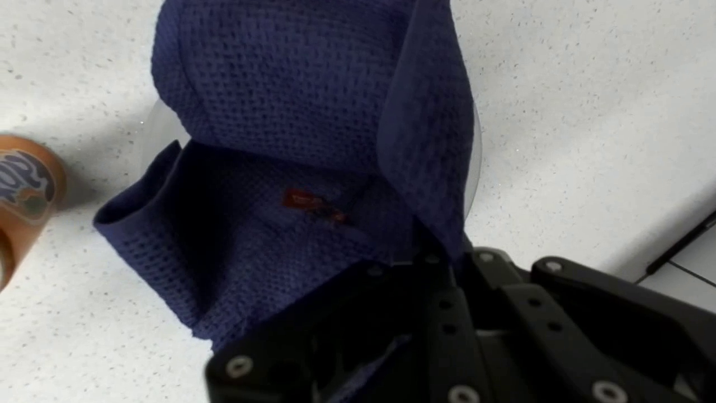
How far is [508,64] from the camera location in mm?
346

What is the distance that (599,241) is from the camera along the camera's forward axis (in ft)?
1.629

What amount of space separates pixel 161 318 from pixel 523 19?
0.377m

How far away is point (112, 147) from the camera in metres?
0.264

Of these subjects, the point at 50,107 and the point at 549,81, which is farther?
the point at 549,81

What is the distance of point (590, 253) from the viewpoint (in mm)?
498

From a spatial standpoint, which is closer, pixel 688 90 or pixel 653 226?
pixel 688 90

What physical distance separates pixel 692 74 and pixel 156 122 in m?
0.519

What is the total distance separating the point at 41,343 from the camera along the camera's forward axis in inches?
11.76

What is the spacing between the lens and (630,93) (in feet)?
1.356

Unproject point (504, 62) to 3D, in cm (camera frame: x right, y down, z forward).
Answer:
(12.1, -11.6, 34.5)

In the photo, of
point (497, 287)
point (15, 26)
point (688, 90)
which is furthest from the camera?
point (688, 90)

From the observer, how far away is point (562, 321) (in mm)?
91

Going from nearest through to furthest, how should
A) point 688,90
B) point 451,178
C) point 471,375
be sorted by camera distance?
point 471,375 → point 451,178 → point 688,90

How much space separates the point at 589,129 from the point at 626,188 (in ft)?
0.371

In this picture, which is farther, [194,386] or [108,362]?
[108,362]

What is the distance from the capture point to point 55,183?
237 mm

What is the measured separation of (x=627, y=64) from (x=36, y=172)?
480 millimetres

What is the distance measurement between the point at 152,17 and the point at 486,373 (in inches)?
10.35

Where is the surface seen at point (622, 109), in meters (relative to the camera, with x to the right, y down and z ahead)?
(0.267, -0.093, 0.418)

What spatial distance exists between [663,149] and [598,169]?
97 mm

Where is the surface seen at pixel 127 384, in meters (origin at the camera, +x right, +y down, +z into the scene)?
(-0.192, 0.151, 0.339)

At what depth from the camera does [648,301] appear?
4.03 inches
